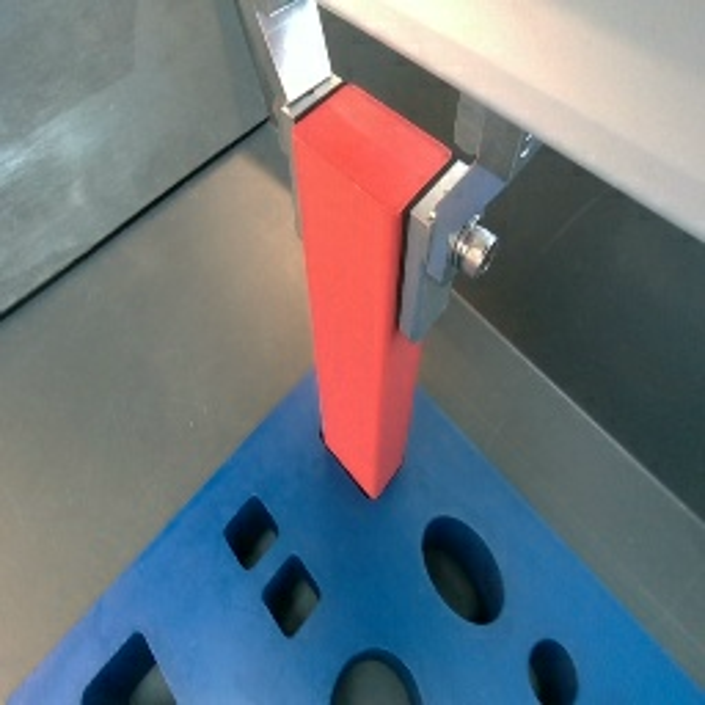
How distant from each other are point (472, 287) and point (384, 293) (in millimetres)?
231

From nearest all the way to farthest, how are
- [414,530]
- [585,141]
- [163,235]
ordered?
1. [585,141]
2. [414,530]
3. [163,235]

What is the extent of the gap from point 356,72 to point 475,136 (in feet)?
0.94

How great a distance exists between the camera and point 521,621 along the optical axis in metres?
0.20

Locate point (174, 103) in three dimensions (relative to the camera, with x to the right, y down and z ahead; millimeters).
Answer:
(-159, -175, 399)

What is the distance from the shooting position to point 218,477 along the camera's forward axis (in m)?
0.24

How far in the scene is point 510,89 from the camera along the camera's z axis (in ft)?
0.25

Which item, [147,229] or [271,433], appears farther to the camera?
[147,229]

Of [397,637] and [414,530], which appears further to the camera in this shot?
[414,530]

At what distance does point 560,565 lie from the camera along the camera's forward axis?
0.21 m

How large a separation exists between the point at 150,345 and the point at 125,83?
0.612 ft

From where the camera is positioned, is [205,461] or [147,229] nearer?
[205,461]

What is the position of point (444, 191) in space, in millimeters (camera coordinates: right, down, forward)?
(25, -30, 107)

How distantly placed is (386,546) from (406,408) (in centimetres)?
6.4

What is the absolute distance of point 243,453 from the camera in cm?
24.2

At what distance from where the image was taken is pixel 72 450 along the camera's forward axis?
0.30m

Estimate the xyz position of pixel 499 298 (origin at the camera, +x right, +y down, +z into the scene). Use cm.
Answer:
(11.6, -3.0, 32.1)

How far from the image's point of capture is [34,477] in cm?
28.9

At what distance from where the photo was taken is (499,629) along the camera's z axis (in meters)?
0.20

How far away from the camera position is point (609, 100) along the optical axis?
0.216 ft

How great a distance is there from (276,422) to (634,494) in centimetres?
23.3

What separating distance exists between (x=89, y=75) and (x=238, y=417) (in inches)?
10.37

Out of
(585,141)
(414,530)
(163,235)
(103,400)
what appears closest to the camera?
(585,141)
